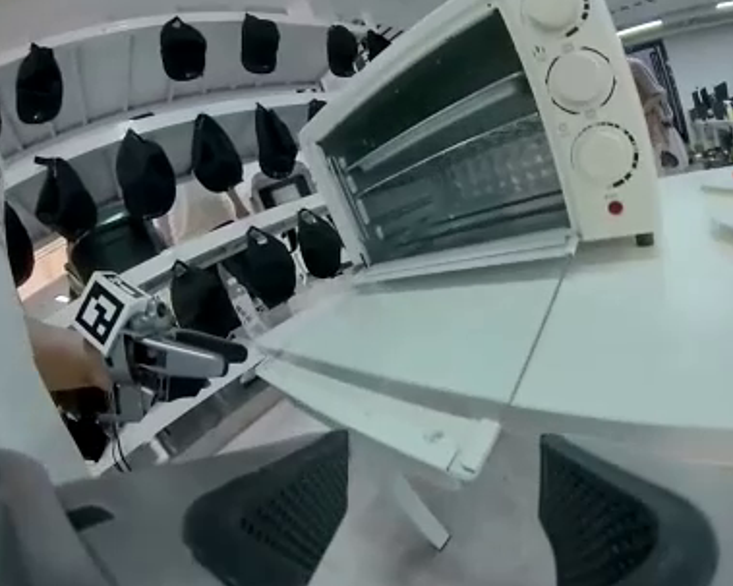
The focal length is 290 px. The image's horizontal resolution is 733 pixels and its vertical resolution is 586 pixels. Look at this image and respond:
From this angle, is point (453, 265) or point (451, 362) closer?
point (451, 362)

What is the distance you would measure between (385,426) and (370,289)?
328 mm

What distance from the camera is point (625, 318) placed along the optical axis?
0.13 meters

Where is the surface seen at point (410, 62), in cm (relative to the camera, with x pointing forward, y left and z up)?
(25.2, -3.3, 23.6)

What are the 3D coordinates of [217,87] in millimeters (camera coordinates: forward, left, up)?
(1354, 843, 1056)

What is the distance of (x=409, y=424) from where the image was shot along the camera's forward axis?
159mm

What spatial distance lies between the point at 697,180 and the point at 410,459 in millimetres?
560

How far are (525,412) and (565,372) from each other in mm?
31

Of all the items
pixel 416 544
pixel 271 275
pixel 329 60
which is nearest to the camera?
pixel 416 544

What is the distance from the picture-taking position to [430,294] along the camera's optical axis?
0.33 metres

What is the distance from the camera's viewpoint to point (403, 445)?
14.4 centimetres

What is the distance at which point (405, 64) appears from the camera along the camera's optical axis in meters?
0.26

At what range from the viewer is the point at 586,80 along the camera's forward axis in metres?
0.14

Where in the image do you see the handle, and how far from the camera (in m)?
(383, 422), 0.171 m

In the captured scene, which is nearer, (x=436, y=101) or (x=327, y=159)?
(x=436, y=101)

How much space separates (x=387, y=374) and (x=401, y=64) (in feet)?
0.99

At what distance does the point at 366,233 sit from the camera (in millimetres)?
470

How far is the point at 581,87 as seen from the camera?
14.6 centimetres
